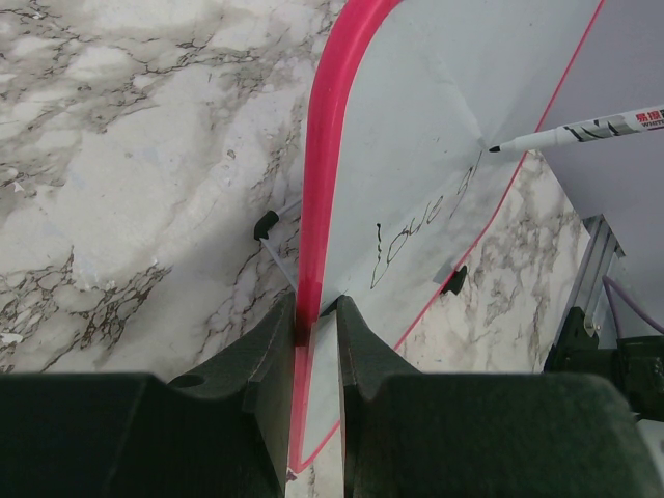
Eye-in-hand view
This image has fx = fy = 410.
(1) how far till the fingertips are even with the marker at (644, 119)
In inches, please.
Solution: The marker at (644, 119): 3.3 inches.
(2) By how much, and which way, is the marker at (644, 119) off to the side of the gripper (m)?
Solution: About 0.149 meters right.
